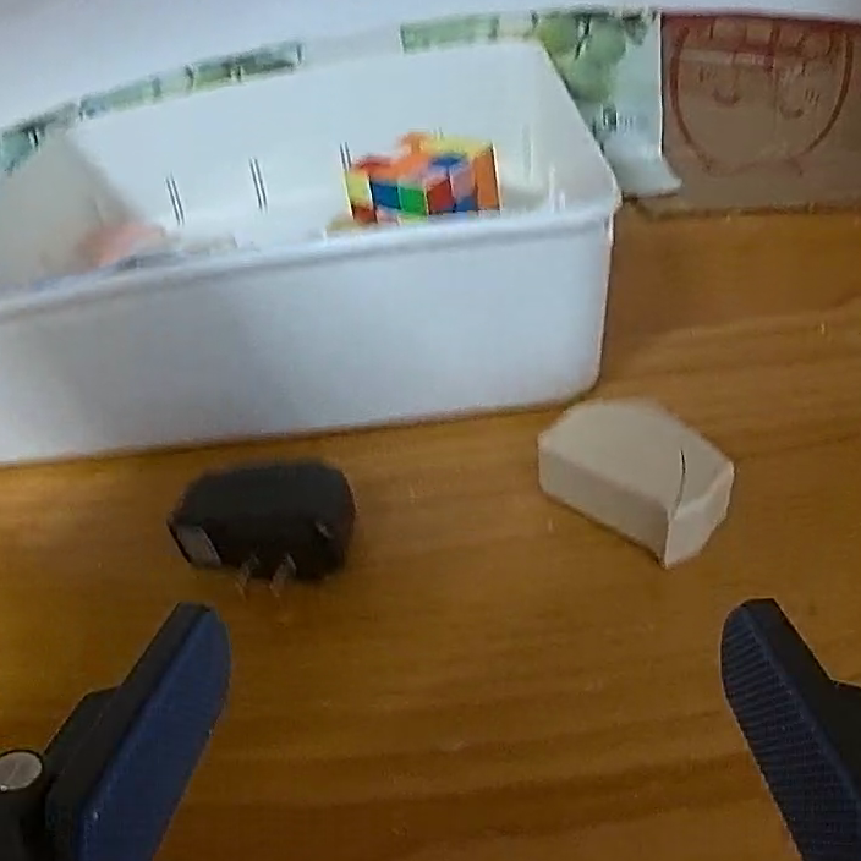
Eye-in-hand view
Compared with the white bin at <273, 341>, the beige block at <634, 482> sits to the right in the photo.
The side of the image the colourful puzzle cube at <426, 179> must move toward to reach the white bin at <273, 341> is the left.
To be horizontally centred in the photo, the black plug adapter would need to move right.
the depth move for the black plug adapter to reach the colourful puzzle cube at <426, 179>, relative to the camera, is farther
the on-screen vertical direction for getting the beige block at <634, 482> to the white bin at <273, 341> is up
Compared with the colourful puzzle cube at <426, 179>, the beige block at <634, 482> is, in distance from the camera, closer.
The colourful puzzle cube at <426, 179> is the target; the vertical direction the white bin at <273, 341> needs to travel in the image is up.
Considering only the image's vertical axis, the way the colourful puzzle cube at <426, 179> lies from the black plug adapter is up.
